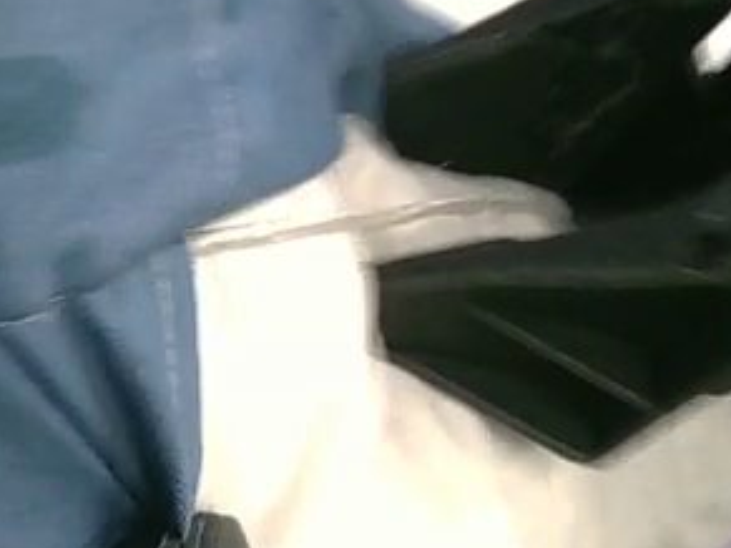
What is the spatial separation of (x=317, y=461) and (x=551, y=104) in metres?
0.113

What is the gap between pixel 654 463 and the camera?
0.249 meters

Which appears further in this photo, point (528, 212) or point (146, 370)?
point (528, 212)

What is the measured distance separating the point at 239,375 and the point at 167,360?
0.025 meters

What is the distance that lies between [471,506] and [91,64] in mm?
114

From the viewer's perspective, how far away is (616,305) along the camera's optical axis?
200 millimetres

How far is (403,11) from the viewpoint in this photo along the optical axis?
0.242 m

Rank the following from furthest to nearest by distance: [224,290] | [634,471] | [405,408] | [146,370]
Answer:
1. [634,471]
2. [405,408]
3. [224,290]
4. [146,370]

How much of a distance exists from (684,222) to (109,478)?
113 millimetres

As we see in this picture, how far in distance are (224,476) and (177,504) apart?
0.071 ft

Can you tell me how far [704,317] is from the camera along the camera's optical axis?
0.650 ft

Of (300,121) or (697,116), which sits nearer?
(300,121)

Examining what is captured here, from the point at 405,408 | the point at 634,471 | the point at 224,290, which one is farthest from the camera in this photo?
the point at 634,471

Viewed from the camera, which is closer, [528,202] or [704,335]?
[704,335]

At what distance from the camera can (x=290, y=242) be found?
0.179 metres

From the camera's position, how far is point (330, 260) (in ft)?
0.619

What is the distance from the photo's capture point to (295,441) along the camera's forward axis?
163 mm

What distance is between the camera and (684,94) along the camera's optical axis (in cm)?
23.8

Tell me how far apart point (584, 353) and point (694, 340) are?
2.1cm

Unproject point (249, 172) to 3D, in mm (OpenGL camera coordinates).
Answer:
(-19, 17, -167)

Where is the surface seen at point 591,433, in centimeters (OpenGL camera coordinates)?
(4.8, -3.5, -21.8)

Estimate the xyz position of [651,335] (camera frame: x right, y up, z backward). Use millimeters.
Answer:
(57, -13, -206)

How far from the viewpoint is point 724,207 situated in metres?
0.182
